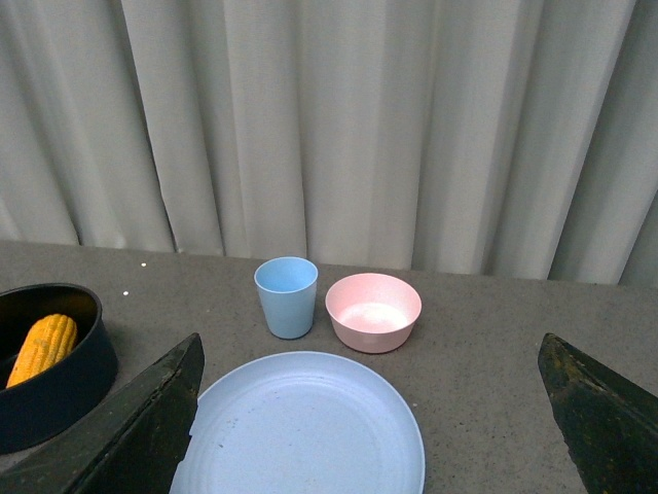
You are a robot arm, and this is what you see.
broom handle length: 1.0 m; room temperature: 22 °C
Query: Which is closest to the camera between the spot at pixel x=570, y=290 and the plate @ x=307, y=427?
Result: plate @ x=307, y=427
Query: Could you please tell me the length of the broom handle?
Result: 1.0 m
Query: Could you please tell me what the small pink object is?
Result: A pink bowl
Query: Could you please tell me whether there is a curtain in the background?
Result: Yes, a grey curtain hangs behind the table.
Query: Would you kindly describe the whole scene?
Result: A dark grey surface holds a large pale plate, a blue cup, a pink bowl and a black container with a yellow corn cob inside. A light grey curtain hangs behind them, and two dark gripper fingers reach in from the lower left and right.
